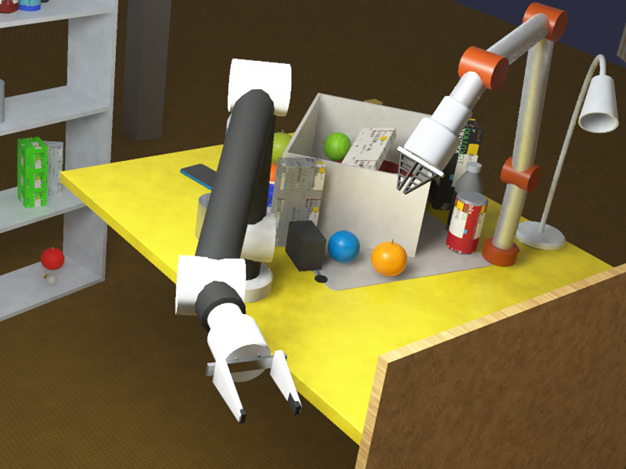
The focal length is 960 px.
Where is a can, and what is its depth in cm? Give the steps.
Location: (466, 222)
Edge pixels: (458, 253), (474, 191)
Size in the image = √((474 − 458)² + (253 − 191)²) = 64 px
Actual size ≈ 13.4 cm
Depth = focal length × actual size / size in the image = 960 × 13.4 / 64 = 201.0 cm
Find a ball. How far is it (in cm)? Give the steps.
Location: (343, 246)
Edge pixels: (343, 230), (343, 262)
Size in the image = 262 − 230 = 32 px
Actual size ≈ 6.1 cm
Depth = focal length × actual size / size in the image = 960 × 6.1 / 32 = 183.0 cm
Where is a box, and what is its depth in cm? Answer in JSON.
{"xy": [305, 245], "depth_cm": 183.9}
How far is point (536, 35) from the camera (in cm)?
166.6
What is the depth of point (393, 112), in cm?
226.8
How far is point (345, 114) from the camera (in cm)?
229.1
